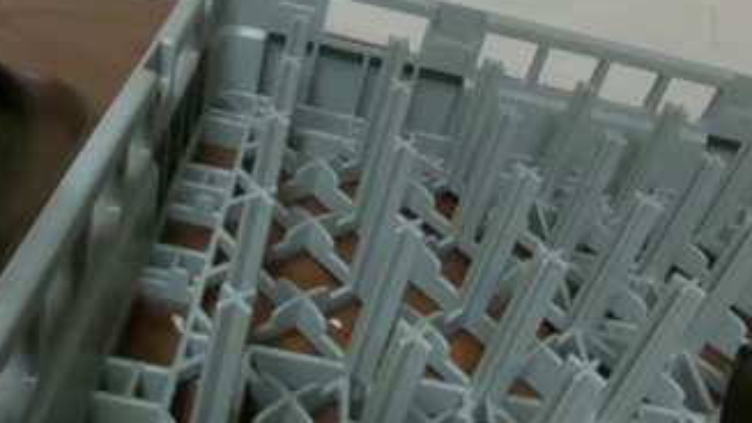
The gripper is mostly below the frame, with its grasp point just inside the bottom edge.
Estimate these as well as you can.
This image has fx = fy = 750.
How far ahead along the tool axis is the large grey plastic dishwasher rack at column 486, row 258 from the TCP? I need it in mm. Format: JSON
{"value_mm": 218}
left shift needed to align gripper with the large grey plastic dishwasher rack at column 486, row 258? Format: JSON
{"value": false}
